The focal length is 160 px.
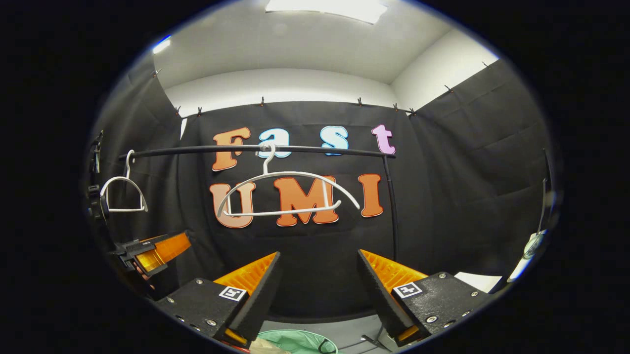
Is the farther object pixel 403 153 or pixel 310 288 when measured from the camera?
pixel 403 153

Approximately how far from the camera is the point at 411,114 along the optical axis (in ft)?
4.258

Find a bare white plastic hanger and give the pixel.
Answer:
(280, 194)

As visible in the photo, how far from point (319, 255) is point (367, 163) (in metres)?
0.747

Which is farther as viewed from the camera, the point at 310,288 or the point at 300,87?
the point at 300,87

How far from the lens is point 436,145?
3.453 feet

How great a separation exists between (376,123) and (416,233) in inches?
40.73

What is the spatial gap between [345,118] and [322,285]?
136.2cm

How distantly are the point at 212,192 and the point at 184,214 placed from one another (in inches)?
10.61

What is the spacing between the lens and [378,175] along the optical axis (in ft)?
3.372

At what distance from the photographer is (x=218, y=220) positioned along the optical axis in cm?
83.5

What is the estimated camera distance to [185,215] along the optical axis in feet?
2.391

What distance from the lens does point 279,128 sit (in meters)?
1.065

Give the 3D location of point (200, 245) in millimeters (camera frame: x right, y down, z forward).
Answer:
(-737, 485, 719)

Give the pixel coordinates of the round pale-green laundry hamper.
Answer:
[295,341]

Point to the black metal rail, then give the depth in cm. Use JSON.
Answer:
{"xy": [256, 148], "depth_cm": 38.0}

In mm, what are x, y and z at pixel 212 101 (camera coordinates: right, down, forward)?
(-1356, -1145, 1536)

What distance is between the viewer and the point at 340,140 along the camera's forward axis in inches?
42.17

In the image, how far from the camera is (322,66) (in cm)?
195.6

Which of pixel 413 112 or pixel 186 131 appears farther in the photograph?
pixel 413 112
